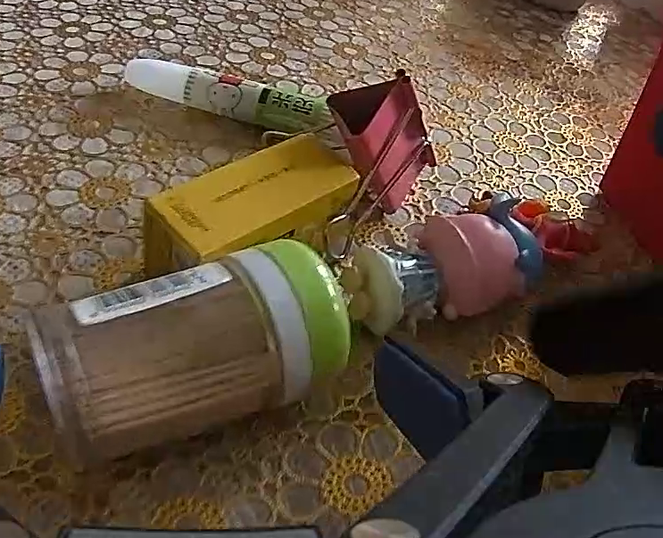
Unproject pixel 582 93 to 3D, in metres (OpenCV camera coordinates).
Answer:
(0.156, -0.100, 0.377)

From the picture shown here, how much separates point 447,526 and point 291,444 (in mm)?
126

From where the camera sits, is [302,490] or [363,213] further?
[363,213]

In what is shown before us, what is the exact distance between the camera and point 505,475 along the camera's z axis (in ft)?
0.273

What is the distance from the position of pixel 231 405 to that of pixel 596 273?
0.568ft

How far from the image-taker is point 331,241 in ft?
0.771

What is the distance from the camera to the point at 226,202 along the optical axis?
20.6cm

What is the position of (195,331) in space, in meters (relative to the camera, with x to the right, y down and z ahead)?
(-0.033, 0.015, 0.161)

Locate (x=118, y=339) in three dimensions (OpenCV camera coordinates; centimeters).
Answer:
(-5.0, 1.7, 15.3)

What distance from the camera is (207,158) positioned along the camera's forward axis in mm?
270

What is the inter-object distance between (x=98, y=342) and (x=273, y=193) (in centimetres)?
8.4

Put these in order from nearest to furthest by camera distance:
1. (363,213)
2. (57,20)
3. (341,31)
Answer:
(363,213), (57,20), (341,31)

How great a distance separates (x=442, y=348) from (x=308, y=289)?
0.233ft

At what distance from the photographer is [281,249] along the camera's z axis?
0.588 ft

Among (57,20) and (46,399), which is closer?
(46,399)

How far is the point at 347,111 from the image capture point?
23.3cm

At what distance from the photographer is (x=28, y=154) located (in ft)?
0.817

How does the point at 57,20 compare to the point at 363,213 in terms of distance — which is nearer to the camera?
the point at 363,213

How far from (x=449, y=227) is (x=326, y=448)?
0.082 meters

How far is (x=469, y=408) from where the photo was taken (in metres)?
0.107

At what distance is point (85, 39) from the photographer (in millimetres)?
318

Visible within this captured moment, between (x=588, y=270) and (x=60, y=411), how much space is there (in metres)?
0.213

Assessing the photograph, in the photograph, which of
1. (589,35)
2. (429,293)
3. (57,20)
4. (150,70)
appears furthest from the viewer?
(589,35)
